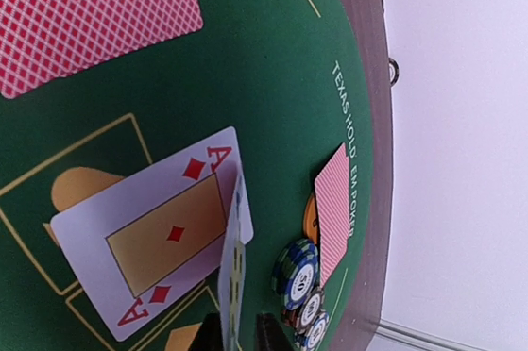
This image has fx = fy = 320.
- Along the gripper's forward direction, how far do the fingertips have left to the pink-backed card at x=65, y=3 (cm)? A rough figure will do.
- approx. 3 cm
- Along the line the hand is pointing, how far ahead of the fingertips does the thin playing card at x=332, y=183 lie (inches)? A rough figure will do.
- approx. 5 in
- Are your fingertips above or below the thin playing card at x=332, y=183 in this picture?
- below
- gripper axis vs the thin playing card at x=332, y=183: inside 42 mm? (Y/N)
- N
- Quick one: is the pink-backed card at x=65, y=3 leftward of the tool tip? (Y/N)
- Y
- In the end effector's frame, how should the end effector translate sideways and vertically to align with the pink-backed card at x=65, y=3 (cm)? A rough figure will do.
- left: 5 cm, up: 10 cm
